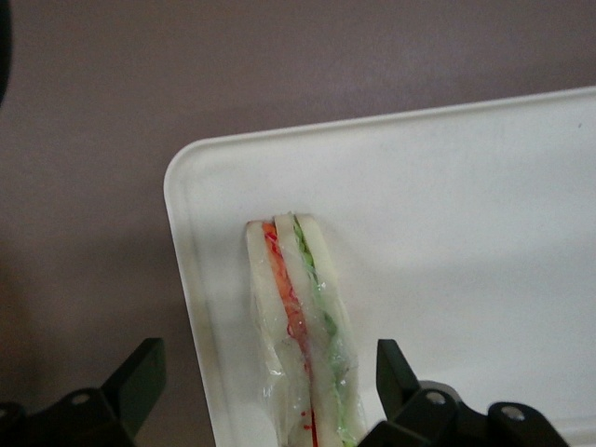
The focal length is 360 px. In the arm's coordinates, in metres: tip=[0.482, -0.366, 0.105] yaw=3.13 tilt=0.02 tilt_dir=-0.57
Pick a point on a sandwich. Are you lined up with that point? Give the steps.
Sandwich: pixel (302, 326)
Where the gripper would land: (279, 312)
Error right in the picture ~ 0.012 m
Error up in the picture ~ -0.006 m
Picture right, in the arm's axes = (cos(yaw), sin(yaw)) = (cos(3.13), sin(3.13)) = (-1.000, 0.012)
Picture up, in the arm's axes = (-sin(yaw), cos(yaw)) = (-0.012, -1.000)
Move = error right * picture right + error up * picture up = 0.012 * (-1.000, 0.012) + (-0.006) * (-0.012, -1.000) = (-0.012, 0.006) m
Goal = tip + move = (0.482, -0.366) + (-0.012, 0.006) = (0.470, -0.360) m
Length of the move = sqrt((-0.012)**2 + 0.006**2) = 0.013 m
Lined up (within 0.02 m)? 0.013 < 0.02, so yes
